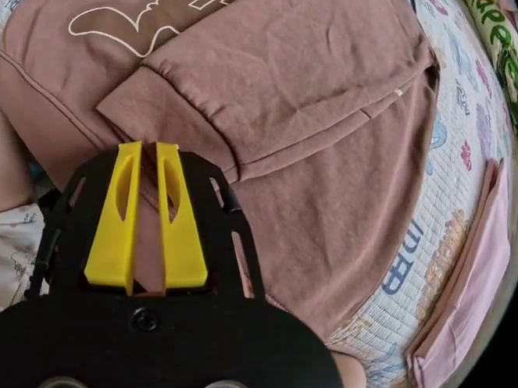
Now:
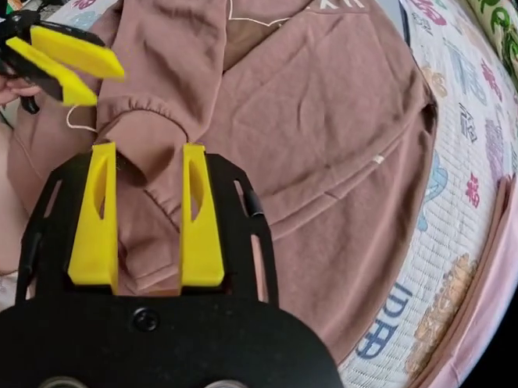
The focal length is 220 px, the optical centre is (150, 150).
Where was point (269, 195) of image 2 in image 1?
[312, 103]
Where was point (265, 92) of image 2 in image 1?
[294, 13]
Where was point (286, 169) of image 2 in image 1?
[322, 83]
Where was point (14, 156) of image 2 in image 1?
[0, 74]
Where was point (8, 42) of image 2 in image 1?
moved
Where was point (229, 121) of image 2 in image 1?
[262, 32]
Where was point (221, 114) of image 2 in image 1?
[253, 24]
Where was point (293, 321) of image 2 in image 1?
on the gripper
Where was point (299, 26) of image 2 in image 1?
out of view
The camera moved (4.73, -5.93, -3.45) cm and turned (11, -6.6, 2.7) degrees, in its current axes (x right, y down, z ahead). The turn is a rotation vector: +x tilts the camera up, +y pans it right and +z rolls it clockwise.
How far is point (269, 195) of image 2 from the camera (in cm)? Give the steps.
Same point in image 1: (312, 103)
Lens distortion: too large to triangulate
Estimated depth: about 18.1 cm
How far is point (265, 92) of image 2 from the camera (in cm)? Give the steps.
Same point in image 1: (294, 13)
Lens distortion: too large to triangulate
Estimated depth: about 23.4 cm
